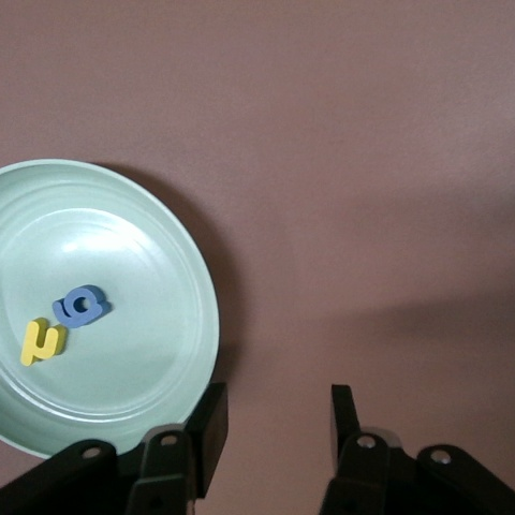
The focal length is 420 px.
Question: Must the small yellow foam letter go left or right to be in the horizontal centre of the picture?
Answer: right

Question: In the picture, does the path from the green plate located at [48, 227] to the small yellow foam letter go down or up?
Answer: down

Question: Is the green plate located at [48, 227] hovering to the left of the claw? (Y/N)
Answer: Y

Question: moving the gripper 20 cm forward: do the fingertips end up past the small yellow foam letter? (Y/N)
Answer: Y

